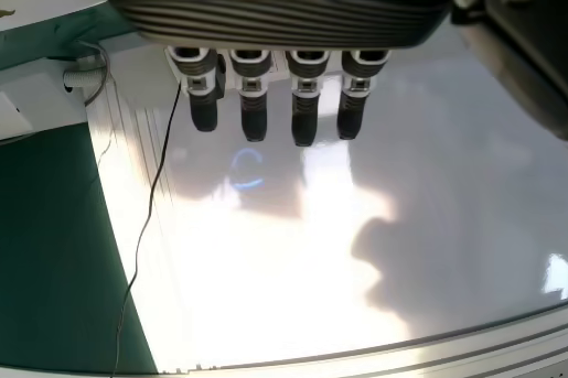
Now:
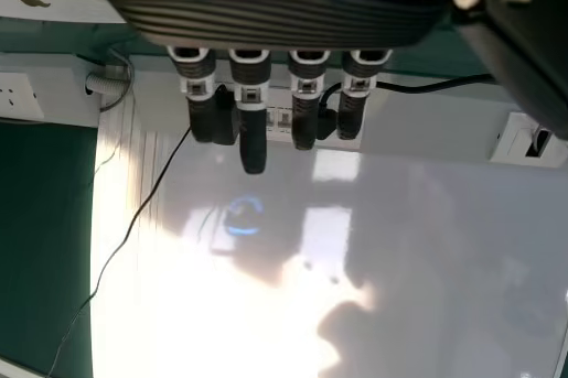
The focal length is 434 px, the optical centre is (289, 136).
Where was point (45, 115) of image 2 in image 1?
[33, 125]
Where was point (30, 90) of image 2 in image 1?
[12, 106]
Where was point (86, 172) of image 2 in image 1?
[88, 167]
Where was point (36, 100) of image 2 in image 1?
[21, 114]
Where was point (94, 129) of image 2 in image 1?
[84, 124]
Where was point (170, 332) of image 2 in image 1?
[213, 294]
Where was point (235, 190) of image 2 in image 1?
[236, 141]
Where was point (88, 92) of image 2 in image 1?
[68, 89]
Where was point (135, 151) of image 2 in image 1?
[130, 132]
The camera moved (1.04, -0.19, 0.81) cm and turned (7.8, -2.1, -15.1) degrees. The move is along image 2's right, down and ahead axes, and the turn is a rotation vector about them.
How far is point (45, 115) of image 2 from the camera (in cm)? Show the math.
In image 1: (33, 125)
Lens distortion: too large to triangulate
Depth ≈ 50.3 cm
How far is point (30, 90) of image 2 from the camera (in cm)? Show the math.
In image 1: (12, 106)
Lens distortion: too large to triangulate
Depth ≈ 47.7 cm
